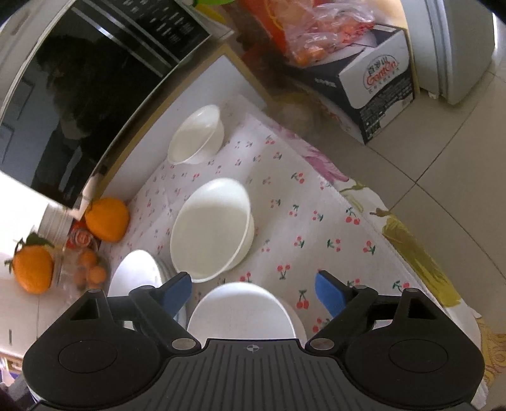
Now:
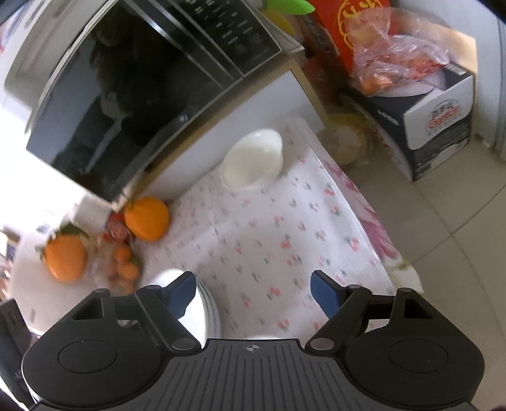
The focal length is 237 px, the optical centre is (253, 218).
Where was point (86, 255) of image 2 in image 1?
[53, 264]
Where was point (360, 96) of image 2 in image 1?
[297, 71]
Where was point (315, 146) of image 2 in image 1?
[254, 112]
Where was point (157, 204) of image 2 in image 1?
[116, 203]
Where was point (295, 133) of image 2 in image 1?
[234, 106]
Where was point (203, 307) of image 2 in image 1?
[160, 276]
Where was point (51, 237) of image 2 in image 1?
[17, 248]
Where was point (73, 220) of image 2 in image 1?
[37, 231]
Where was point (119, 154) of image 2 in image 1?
[74, 155]
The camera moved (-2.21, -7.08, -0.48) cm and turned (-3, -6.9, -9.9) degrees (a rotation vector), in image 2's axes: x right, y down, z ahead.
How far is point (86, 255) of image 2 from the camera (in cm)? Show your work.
In image 1: (53, 264)
Lens distortion: too large to triangulate
Estimated depth ≈ 38.4 cm
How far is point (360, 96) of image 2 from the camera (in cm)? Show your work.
In image 1: (297, 71)
Lens distortion: too large to triangulate
Estimated depth ≈ 45.9 cm
